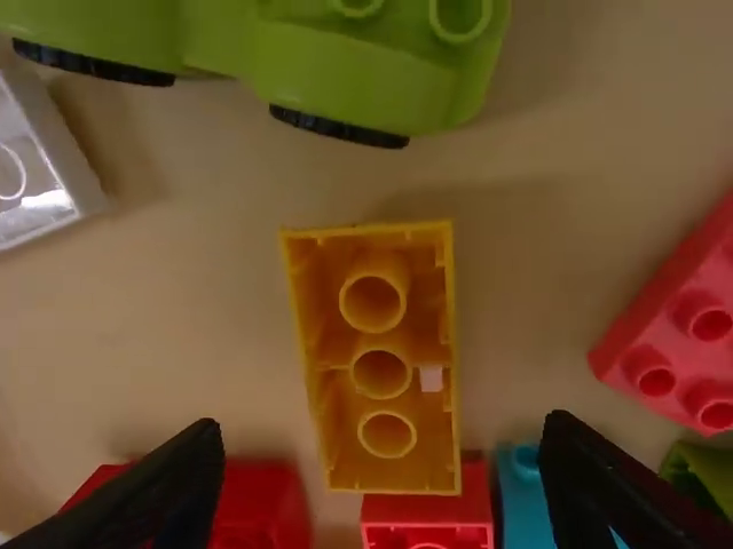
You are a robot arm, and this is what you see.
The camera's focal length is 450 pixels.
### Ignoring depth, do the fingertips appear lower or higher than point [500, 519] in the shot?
Higher.

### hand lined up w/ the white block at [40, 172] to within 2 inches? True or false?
False.

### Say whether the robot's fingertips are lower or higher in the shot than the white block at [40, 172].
Lower.

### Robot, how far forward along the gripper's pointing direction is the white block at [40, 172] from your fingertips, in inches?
1.4 inches.

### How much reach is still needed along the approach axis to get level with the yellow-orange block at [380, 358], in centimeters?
1.3 centimeters.

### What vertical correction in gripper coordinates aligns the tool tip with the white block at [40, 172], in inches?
Up by 1.9 inches.

